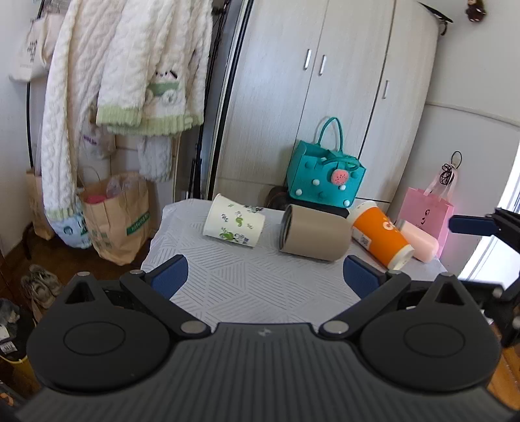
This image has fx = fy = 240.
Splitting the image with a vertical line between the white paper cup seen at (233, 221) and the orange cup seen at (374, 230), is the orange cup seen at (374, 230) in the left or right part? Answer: right
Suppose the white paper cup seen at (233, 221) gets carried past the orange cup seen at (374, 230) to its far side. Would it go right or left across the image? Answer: right
